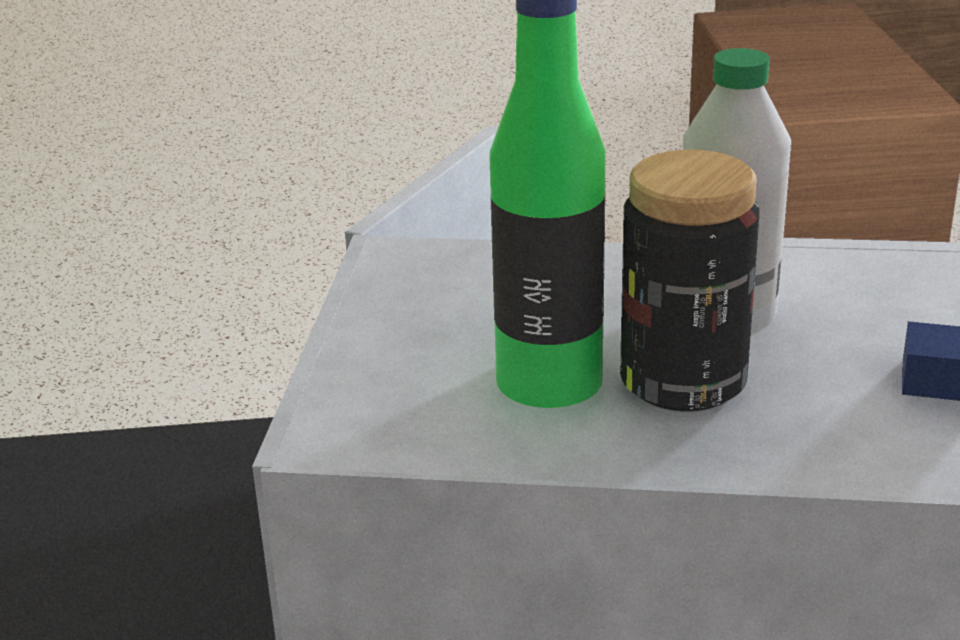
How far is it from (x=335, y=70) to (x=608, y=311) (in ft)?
11.850

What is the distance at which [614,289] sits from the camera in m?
0.900

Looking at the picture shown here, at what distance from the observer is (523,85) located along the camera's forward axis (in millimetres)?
714

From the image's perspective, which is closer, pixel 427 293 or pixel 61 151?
pixel 427 293

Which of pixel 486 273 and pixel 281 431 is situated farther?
pixel 486 273

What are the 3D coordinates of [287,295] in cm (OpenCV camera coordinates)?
(-42.1, -5.4, 315.6)

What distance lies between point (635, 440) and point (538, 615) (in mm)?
108

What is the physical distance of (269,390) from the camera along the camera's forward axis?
2.824 meters

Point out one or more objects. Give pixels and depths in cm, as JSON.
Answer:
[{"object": "bottle", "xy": [548, 219], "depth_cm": 72.9}]

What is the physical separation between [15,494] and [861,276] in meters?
0.711

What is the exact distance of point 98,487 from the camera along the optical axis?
3.945 ft

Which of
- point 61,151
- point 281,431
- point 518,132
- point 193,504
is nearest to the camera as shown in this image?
point 518,132

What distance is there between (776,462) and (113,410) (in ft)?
7.275

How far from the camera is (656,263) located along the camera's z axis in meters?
0.735

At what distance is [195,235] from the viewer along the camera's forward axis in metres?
3.426

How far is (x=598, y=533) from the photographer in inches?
29.03

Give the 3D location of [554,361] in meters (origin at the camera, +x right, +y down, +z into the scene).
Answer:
(0.040, 0.022, 0.772)

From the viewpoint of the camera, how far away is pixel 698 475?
28.71 inches
